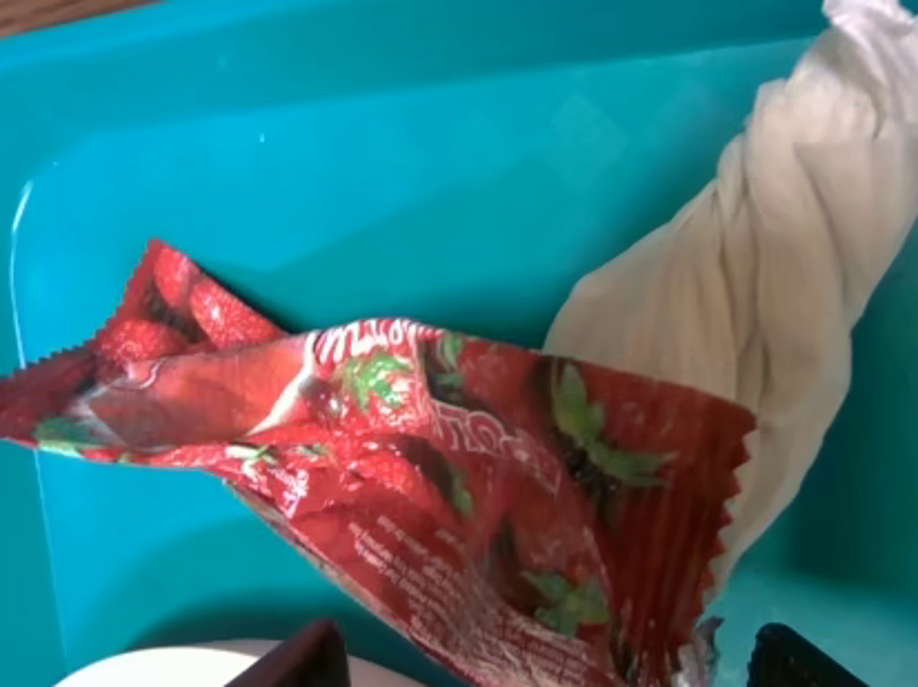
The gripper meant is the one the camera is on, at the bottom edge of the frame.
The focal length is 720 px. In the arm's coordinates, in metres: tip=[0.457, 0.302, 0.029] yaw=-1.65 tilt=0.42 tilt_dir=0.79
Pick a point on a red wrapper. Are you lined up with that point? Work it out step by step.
Red wrapper: at (494, 479)
Spot straight below the gripper: (543, 661)
Gap right in the picture ≈ -0.005 m
Gap up in the picture ≈ 0.026 m
Picture right, in the arm's axes = (cos(yaw), sin(yaw)) = (cos(-1.65), sin(-1.65)) = (-0.079, -0.997)
Picture up, in the arm's axes = (-sin(yaw), cos(yaw)) = (0.997, -0.079)
Move = gap right × picture right + gap up × picture up = -0.005 × (-0.079, -0.997) + 0.026 × (0.997, -0.079) = (0.026, 0.003) m
New position = tip + move = (0.457, 0.302) + (0.026, 0.003) = (0.483, 0.305) m
Length of the move = √(0.026² + 0.003²) = 0.026 m
Lined up (within 0.02 m)? 0.026 ≥ 0.02, so no
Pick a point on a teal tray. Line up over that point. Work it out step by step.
Teal tray: at (401, 156)
Spot straight below the gripper: (543, 661)
Gap right in the picture ≈ -0.038 m
Gap up in the picture ≈ 0.071 m
Picture right, in the arm's axes = (cos(yaw), sin(yaw)) = (cos(-1.65), sin(-1.65)) = (-0.079, -0.997)
Picture up, in the arm's axes = (-sin(yaw), cos(yaw)) = (0.997, -0.079)
Move = gap right × picture right + gap up × picture up = -0.038 × (-0.079, -0.997) + 0.071 × (0.997, -0.079) = (0.074, 0.032) m
New position = tip + move = (0.457, 0.302) + (0.074, 0.032) = (0.531, 0.334) m
Length of the move = √(0.074² + 0.032²) = 0.081 m
Lined up already (within 0.02 m)? 0.081 ≥ 0.02, so no
